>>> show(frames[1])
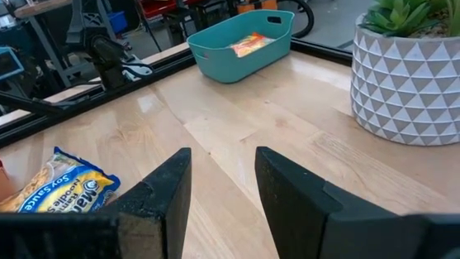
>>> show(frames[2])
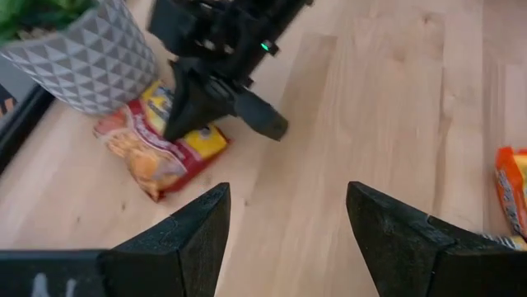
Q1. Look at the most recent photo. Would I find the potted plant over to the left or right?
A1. Left

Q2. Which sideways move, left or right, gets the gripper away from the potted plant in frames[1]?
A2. Left

